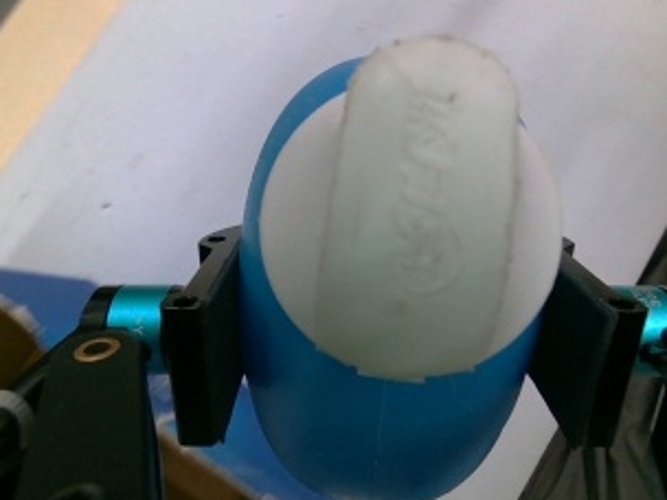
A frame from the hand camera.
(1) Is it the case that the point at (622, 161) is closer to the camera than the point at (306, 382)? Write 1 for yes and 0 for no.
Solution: 0
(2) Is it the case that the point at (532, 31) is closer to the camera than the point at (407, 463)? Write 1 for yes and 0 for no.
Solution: 0
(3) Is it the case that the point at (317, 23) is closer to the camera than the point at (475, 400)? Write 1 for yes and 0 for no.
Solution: 0
